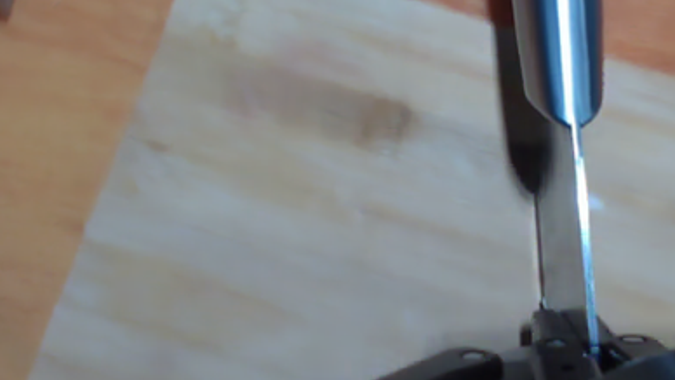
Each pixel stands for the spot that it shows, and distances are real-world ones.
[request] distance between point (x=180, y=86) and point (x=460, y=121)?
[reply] 9.5 centimeters
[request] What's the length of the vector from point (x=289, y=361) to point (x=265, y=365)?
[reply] 0.8 centimeters
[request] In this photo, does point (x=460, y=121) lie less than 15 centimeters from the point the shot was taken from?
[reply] No
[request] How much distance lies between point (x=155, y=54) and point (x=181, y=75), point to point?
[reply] 1.2 centimeters
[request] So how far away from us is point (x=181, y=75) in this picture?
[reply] 27.4 centimeters
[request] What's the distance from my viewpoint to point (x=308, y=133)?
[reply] 26.7 centimeters
